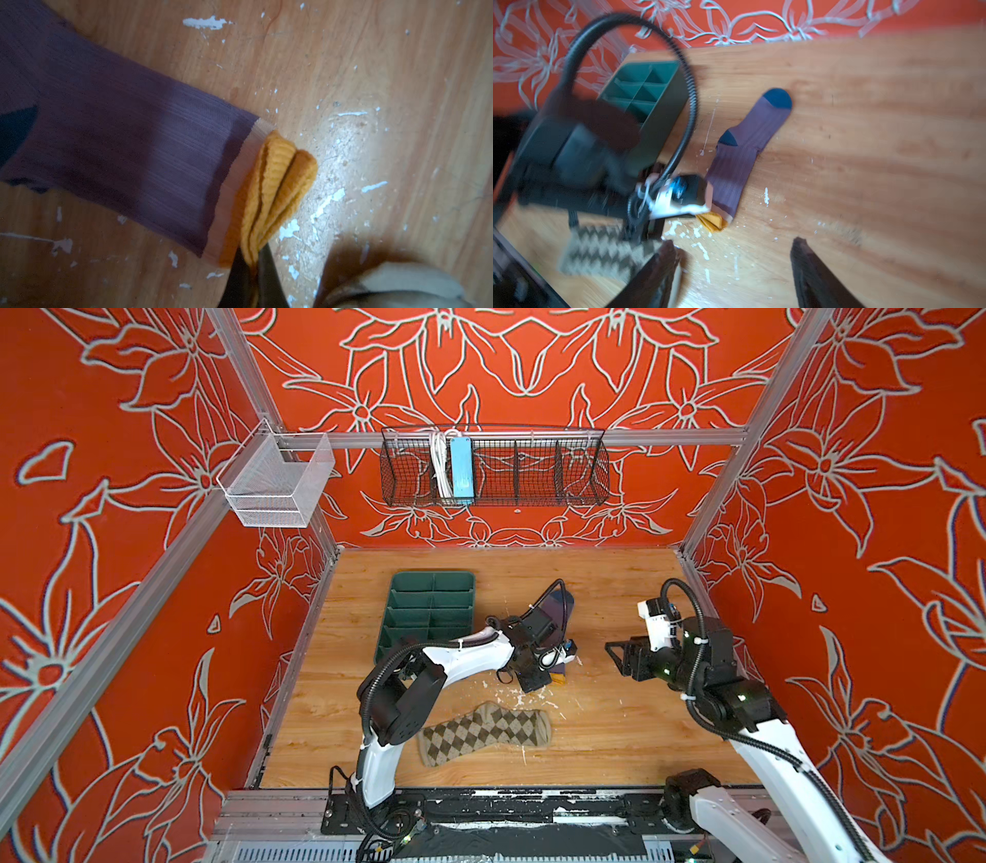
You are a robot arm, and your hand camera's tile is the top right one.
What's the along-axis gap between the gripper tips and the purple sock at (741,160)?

Around 9.7 in forward.

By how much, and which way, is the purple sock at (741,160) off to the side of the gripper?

Looks like 0.7 in right.

